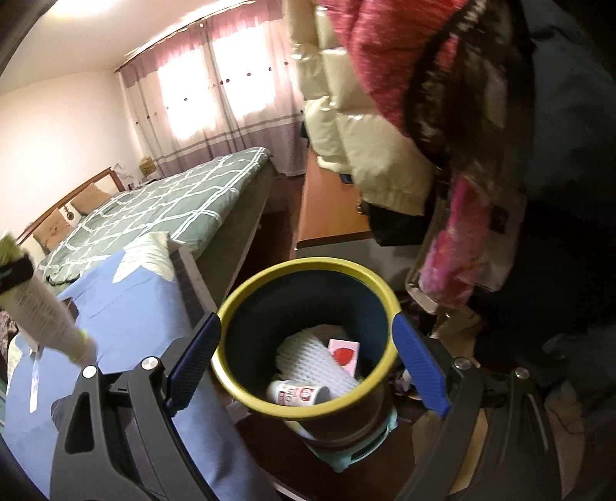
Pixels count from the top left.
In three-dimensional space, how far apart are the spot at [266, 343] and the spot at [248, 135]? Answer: 287.7 cm.
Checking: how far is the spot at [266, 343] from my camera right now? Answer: 37.4 cm.
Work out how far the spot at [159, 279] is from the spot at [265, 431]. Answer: 76.2 cm.
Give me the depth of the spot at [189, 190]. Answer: 140.7 cm.
